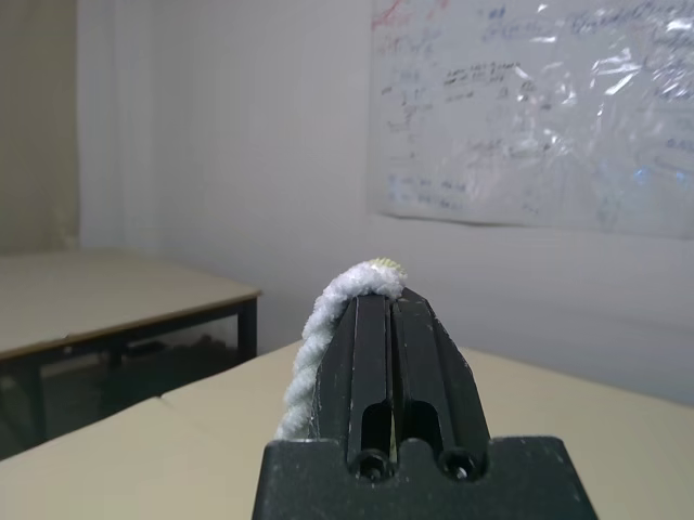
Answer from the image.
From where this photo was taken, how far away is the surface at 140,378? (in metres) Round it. 1.7
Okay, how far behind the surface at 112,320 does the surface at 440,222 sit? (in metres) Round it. 0.2
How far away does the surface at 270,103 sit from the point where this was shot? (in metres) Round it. 1.6
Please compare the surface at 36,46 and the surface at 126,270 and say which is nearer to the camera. surface at 126,270
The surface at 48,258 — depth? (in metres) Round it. 1.7
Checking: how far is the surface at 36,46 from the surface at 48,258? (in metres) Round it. 1.0
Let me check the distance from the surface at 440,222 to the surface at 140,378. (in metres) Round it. 1.3
